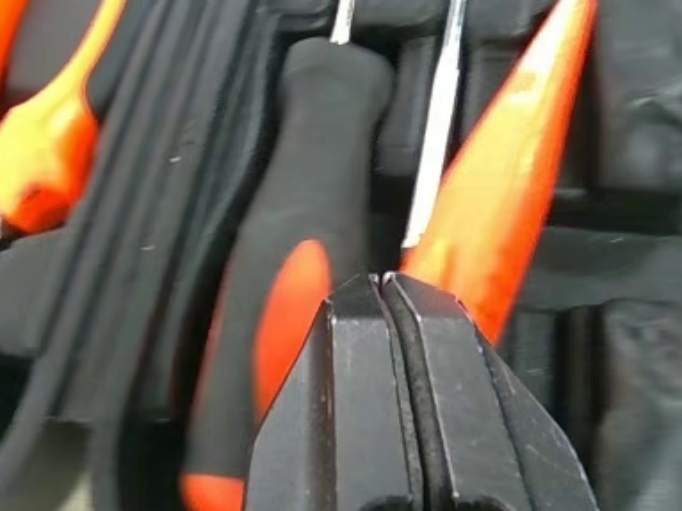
For the log: distance between pixel (401, 319) and pixel (159, 134)? (Unit: centimetres)
=> 7.4
What's the distance to pixel (159, 134) from the camera position? (Unit: centimetres)
=> 13.2
Say which is nearer to the lens: pixel (205, 371) or pixel (442, 358).
=> pixel (442, 358)
